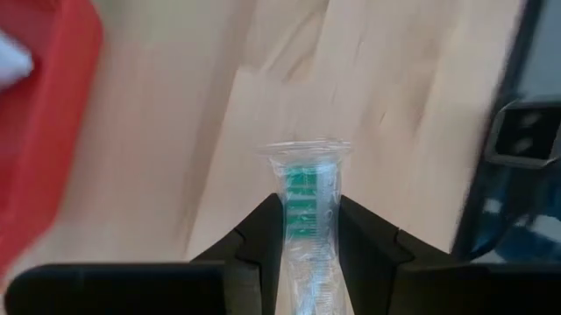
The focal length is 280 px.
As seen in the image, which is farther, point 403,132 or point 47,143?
point 403,132

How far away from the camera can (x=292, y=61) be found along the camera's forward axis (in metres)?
0.19

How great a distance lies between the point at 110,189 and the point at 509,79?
0.30 meters

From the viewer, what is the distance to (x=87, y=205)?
0.17 m

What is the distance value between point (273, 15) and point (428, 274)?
0.18 meters

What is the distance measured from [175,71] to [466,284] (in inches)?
7.12

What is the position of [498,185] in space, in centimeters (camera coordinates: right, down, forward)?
(16.0, 1.8, 20.8)

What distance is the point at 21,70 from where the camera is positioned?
15.0 centimetres

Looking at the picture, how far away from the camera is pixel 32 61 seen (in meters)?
0.16

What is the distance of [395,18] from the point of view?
0.660 feet

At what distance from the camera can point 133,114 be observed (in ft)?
0.57

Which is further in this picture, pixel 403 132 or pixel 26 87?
pixel 403 132

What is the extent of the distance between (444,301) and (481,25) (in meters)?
0.25

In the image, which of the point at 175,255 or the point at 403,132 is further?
the point at 403,132

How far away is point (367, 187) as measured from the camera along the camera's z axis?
0.21 m

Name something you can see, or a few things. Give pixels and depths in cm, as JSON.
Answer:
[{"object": "wrapped toothbrush", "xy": [305, 214], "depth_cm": 10.5}]

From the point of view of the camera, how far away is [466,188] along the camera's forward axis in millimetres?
223

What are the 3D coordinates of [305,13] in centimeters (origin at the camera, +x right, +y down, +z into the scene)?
(1.5, -9.9, 18.9)
